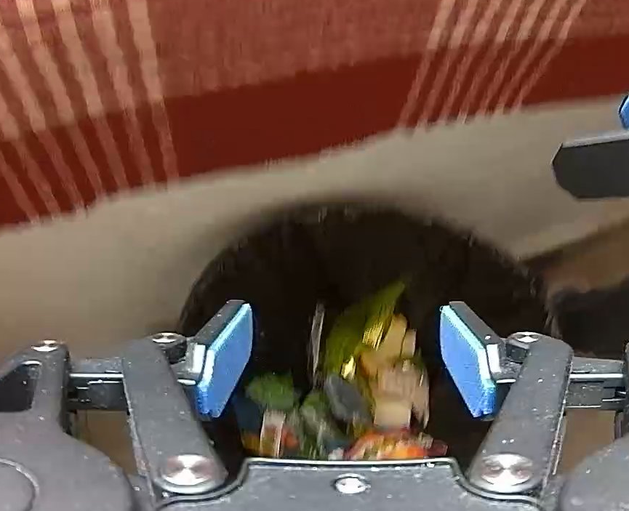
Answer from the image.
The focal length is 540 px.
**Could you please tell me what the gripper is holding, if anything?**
The gripper isn't holding anything.

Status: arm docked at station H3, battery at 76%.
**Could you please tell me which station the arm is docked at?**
The arm is docked at station H3.

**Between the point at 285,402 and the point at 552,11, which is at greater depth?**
the point at 285,402

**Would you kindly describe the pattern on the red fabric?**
The red fabric has groups of thin, pale stripes running across it.

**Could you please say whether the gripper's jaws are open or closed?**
The gripper's jaws are open.

